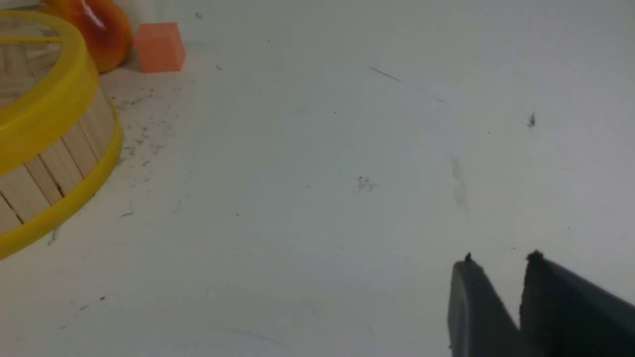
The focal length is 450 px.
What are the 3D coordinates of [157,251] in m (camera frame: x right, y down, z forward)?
(-0.103, 0.044, 0.288)

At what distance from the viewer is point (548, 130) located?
352 mm

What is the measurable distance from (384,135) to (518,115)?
0.370ft

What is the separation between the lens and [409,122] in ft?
1.217

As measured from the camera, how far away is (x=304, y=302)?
254mm

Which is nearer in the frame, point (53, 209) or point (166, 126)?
point (53, 209)

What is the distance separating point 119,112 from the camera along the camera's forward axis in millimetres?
407

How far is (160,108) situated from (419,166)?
0.237m

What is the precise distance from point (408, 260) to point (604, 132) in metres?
0.202

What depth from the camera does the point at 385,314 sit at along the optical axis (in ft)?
0.807

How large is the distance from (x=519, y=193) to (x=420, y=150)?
76 millimetres

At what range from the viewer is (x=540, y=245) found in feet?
0.896

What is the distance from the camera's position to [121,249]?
0.955ft

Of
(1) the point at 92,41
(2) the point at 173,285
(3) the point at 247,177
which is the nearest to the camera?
(2) the point at 173,285

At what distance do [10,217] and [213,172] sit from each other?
0.131 metres

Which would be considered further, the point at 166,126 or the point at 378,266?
the point at 166,126

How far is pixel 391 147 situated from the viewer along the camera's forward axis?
0.350m

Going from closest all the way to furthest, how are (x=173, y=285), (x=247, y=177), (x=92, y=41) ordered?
(x=173, y=285)
(x=247, y=177)
(x=92, y=41)

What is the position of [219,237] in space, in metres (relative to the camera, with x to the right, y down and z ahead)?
(-0.064, 0.036, 0.293)

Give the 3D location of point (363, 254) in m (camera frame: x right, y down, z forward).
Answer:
(0.028, 0.044, 0.276)

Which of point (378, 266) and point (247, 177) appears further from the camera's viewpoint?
point (247, 177)

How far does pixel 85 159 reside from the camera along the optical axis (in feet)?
1.037

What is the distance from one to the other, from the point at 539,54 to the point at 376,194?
0.252 m
